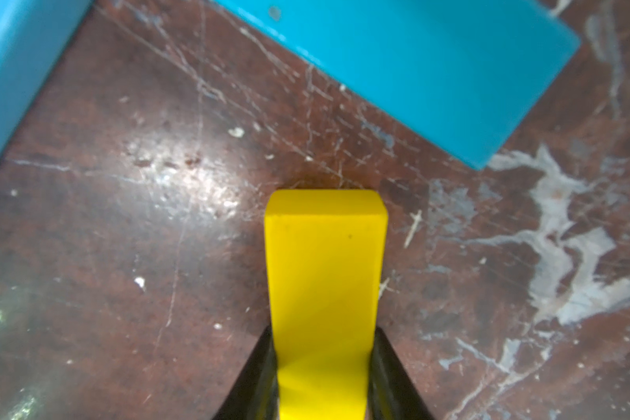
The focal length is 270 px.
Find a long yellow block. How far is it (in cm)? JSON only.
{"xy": [325, 228], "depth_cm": 6.4}
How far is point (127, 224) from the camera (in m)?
0.079
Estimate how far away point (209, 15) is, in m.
0.060
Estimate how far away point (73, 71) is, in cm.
6.3
